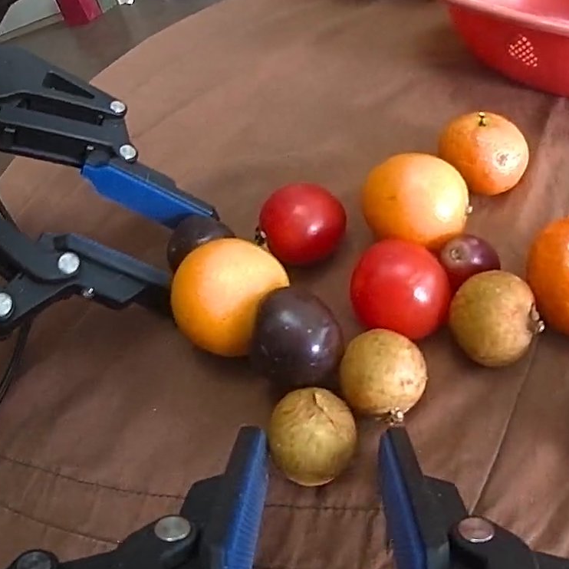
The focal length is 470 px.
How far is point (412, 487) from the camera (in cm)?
9.3
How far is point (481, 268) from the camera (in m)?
0.14
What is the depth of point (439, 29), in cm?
27.9
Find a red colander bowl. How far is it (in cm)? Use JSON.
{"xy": [564, 24], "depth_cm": 15.5}
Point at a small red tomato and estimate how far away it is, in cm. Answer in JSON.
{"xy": [398, 284], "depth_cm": 13.6}
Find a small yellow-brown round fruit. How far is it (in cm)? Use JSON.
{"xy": [313, 432], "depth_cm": 11.8}
